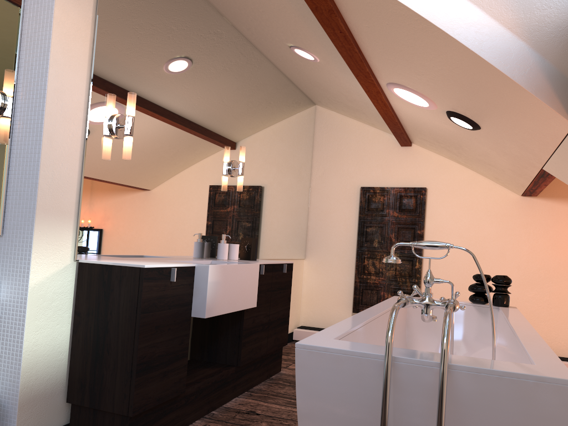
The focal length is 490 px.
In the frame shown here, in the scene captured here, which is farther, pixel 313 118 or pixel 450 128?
pixel 313 118

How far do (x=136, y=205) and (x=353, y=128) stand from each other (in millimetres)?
3118

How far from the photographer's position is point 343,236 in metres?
5.10

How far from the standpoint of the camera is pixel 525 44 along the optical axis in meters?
2.06

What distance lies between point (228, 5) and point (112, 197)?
153 cm

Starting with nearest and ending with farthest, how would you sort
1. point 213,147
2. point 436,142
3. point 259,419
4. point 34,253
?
1. point 34,253
2. point 259,419
3. point 213,147
4. point 436,142

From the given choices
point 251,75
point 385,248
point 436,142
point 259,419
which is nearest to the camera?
point 259,419

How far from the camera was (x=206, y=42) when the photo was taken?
320 cm

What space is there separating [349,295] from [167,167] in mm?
2781

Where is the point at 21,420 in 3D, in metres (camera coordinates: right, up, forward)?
(-1.09, -0.78, 2.04)

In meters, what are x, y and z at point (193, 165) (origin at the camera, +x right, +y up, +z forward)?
(-0.57, 0.42, 3.09)

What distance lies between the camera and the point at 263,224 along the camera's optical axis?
13.6 ft

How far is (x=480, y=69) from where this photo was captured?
6.95 ft

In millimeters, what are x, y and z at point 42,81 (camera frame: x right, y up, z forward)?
(-1014, 635, 2063)

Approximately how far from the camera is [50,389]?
2164 mm

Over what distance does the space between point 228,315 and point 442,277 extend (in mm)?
2482

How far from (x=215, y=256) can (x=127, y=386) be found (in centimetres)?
140

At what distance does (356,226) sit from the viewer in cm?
505

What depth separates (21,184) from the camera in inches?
80.9

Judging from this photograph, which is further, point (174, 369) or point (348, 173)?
point (348, 173)

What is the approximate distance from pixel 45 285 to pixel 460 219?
377cm

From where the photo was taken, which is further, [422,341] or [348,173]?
[348,173]

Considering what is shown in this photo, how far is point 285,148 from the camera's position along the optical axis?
455 cm
